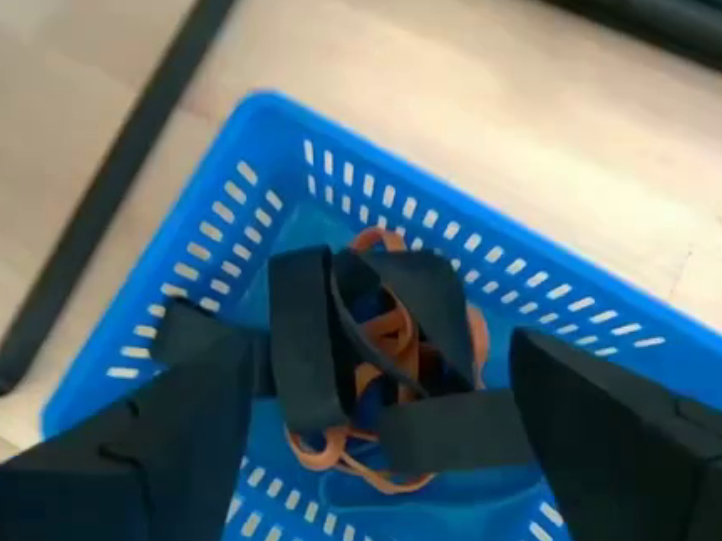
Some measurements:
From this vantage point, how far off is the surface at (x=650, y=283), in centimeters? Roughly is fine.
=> ~20 cm
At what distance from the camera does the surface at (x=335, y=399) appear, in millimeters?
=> ~157 mm
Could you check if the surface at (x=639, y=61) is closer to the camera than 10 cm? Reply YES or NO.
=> NO
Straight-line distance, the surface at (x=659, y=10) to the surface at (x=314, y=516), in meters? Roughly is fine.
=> ~0.21 m
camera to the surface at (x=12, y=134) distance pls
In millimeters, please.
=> ~210 mm
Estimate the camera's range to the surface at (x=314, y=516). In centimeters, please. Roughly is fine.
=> ~17 cm
